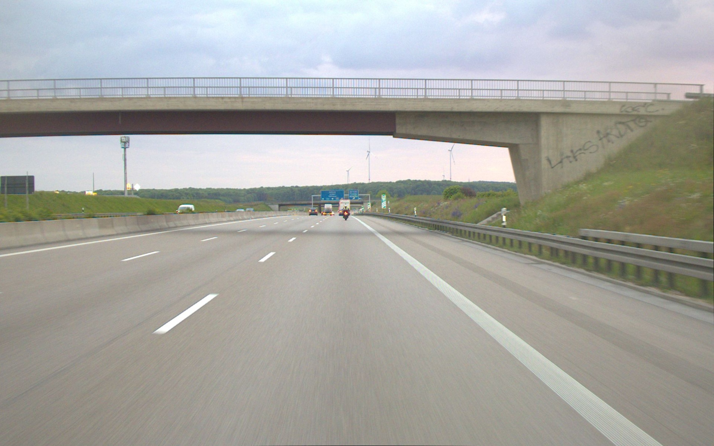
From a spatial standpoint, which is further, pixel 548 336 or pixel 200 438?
pixel 548 336

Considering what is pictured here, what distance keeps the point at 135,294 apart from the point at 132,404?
36.5 feet

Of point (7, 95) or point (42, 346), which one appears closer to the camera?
point (42, 346)

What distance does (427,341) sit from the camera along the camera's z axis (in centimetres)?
1407

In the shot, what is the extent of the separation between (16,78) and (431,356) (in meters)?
57.3

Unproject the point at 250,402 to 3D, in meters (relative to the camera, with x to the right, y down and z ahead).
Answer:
(-0.79, 1.39, 9.65)

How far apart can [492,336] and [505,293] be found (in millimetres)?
6924

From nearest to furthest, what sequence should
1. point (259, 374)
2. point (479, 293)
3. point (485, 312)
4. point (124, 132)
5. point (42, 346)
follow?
1. point (259, 374)
2. point (42, 346)
3. point (485, 312)
4. point (479, 293)
5. point (124, 132)

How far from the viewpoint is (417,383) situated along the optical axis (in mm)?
10772

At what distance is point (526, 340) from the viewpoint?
559 inches

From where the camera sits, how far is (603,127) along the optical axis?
66.6m

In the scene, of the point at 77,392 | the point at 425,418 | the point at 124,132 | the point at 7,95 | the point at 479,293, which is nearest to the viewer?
the point at 425,418

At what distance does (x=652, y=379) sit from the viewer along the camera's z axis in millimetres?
11179

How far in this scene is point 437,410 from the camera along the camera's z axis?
9344 mm

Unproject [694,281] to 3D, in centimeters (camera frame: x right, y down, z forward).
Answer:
(574, 106, 2151)

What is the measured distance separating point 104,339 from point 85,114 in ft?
182

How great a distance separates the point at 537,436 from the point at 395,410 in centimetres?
127

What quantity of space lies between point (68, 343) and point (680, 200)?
1140 inches

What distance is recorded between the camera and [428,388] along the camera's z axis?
1047 cm

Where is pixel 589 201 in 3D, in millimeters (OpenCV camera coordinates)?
(9026, -662, 49000)

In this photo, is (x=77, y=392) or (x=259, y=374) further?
(x=259, y=374)

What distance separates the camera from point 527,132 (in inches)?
2663

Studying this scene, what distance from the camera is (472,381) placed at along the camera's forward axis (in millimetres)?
10925
